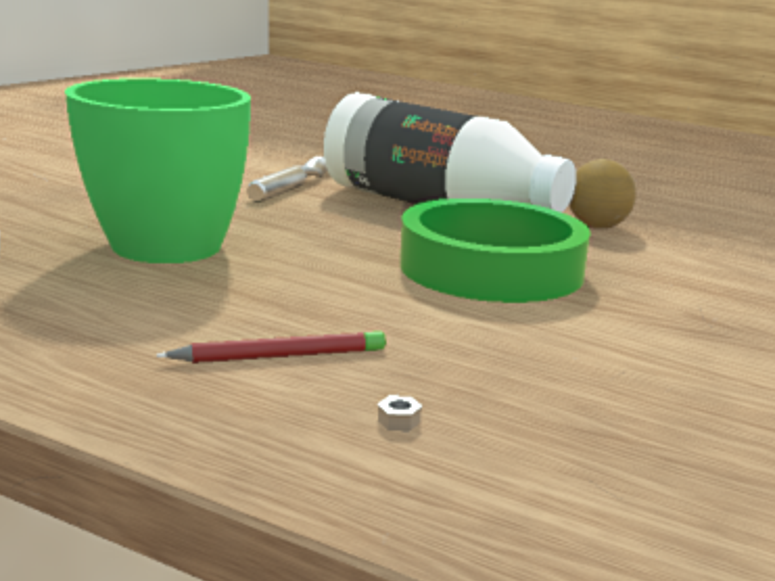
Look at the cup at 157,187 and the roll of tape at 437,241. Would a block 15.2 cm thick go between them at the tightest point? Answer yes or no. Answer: no
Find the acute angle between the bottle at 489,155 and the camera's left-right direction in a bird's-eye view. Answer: roughly 36 degrees
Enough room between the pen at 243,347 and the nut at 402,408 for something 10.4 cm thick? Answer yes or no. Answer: no
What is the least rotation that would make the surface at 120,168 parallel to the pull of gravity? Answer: roughly 8 degrees
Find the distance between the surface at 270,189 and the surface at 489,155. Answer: roughly 13.0 cm
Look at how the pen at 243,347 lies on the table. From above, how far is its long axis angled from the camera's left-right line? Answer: roughly 16 degrees
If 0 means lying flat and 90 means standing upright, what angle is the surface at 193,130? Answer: roughly 88 degrees
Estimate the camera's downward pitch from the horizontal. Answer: roughly 20 degrees
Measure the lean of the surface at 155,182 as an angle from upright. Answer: roughly 10 degrees
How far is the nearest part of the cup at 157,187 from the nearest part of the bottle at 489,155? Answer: roughly 9.8 cm
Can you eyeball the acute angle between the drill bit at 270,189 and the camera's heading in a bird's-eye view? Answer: roughly 24 degrees
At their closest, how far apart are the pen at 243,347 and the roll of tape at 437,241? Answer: roughly 7.0 cm
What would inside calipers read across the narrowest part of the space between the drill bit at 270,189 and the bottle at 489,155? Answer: roughly 1.6 cm
